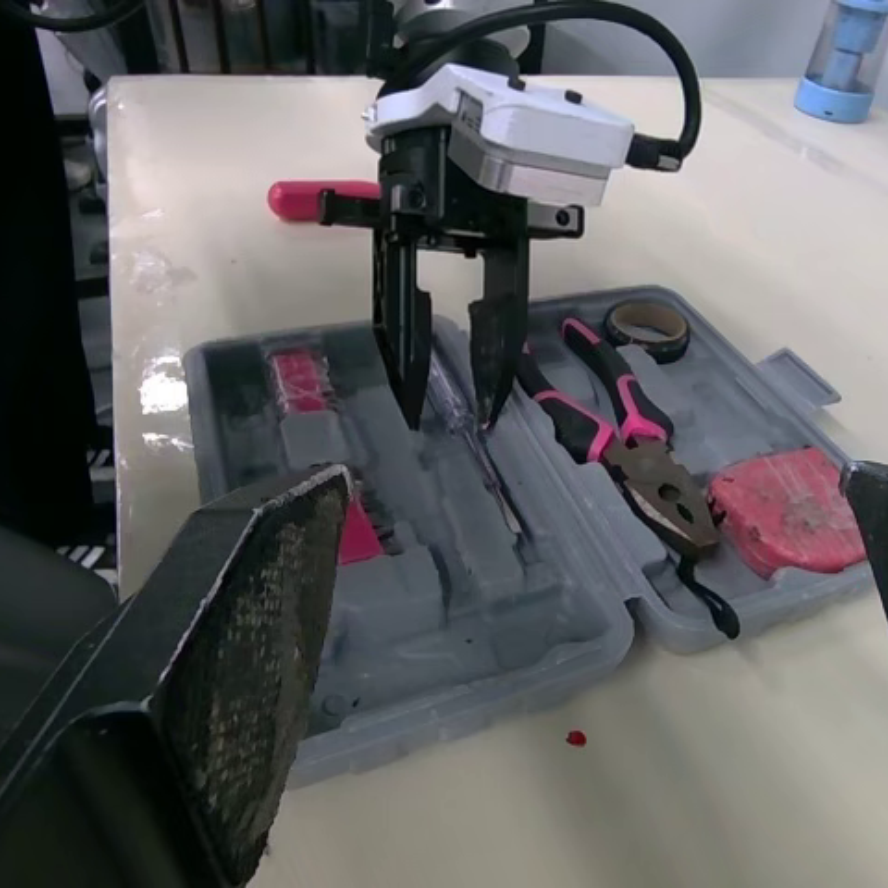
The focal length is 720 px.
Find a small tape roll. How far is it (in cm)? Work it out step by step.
Pixel: (657, 328)
Edges: (609, 312), (686, 344)
Apparent span = sqrt((686 - 609)^2 + (344 - 312)^2) = 83 px
Physical span ≈ 4.3 cm
Depth = focal length * physical span / apparent span = 720 * 4.3 / 83 = 37.3 cm
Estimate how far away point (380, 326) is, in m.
0.282
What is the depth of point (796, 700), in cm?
23.3
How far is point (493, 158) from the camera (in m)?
0.198
